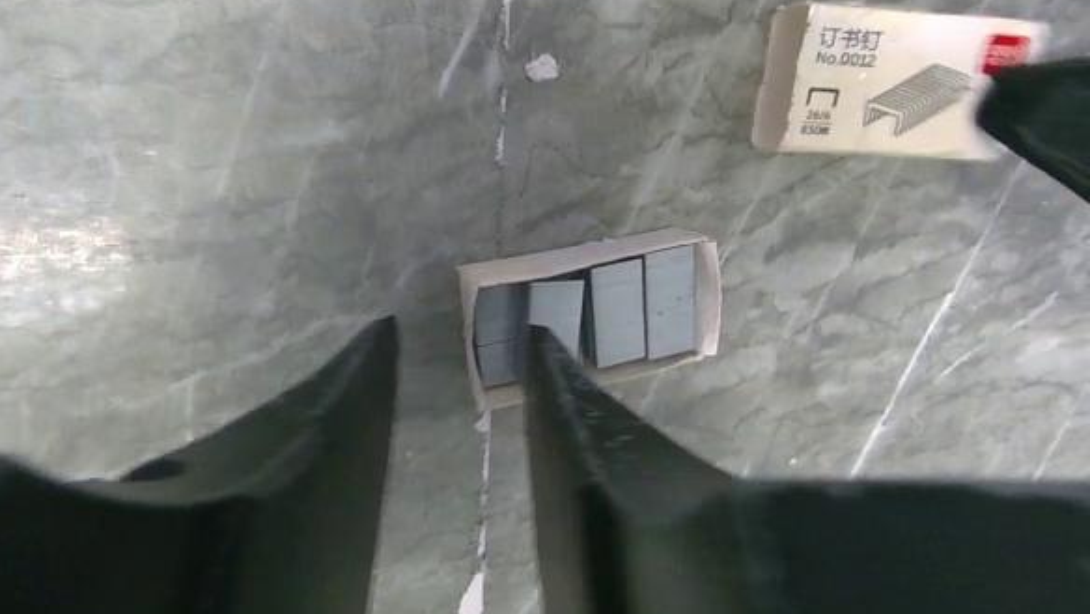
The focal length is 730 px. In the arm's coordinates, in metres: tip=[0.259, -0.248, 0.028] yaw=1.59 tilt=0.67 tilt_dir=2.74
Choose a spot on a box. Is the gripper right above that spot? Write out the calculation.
Box: at (863, 79)
Spot straight below the gripper: (441, 309)
Error right in the picture ≈ 0.088 m
Error up in the picture ≈ 0.052 m
Picture right, in the arm's axes = (cos(yaw), sin(yaw)) = (cos(1.59), sin(1.59)) = (-0.019, 1.000)
Picture up, in the arm's axes = (-sin(yaw), cos(yaw)) = (-1.000, -0.019)
Move = error right * picture right + error up * picture up = 0.088 * (-0.019, 1.000) + 0.052 * (-1.000, -0.019) = (-0.054, 0.087) m
Goal = tip + move = (0.259, -0.248) + (-0.054, 0.087) = (0.205, -0.161) m
Length of the move = sqrt((-0.054)^2 + 0.087^2) = 0.102 m
Lined up (within 0.02 m)? 0.102 >= 0.02, so no
